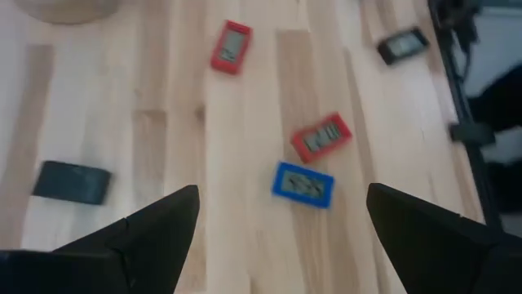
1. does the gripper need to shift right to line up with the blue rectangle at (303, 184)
Yes
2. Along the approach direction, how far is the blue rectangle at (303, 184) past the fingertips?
Approx. 16.0 cm.
